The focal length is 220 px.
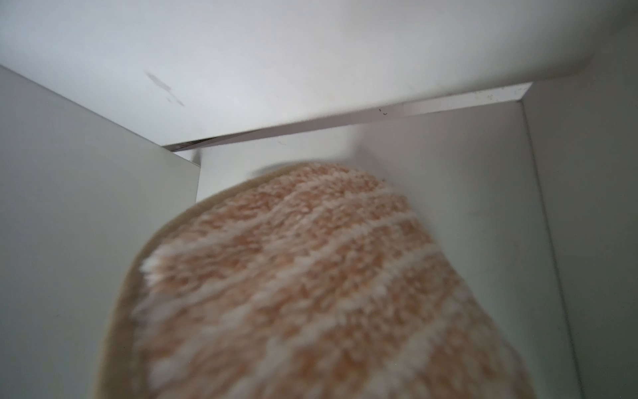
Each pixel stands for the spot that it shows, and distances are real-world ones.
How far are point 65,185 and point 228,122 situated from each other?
8.4cm

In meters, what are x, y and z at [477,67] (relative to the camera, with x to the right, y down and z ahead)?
(0.050, -0.038, 0.070)

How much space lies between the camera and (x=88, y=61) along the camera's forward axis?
8.0 cm

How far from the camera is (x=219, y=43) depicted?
0.069m

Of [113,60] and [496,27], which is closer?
[496,27]

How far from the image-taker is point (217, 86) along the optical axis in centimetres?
8.8

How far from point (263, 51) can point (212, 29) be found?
0.014m

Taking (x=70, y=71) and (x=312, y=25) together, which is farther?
(x=70, y=71)

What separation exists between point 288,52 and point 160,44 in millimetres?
41

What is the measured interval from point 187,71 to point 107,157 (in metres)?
0.081

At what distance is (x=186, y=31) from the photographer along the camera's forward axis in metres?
0.065

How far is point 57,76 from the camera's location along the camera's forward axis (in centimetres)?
8.9

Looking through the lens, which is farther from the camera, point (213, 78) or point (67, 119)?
point (67, 119)

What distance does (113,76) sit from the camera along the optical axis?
0.088 m

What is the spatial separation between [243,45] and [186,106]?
51 millimetres

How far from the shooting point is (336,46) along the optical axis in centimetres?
6.7

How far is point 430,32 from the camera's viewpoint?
0.061 m

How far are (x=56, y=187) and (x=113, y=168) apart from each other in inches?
0.91

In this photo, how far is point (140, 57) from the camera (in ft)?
0.249

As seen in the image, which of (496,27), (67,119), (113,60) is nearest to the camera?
(496,27)

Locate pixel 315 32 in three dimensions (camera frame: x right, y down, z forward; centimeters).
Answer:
(-0.1, -4.3, 6.3)

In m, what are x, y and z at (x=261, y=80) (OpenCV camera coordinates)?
(-0.021, -0.040, 0.083)

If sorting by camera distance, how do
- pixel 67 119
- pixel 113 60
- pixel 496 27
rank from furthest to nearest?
pixel 67 119 → pixel 113 60 → pixel 496 27
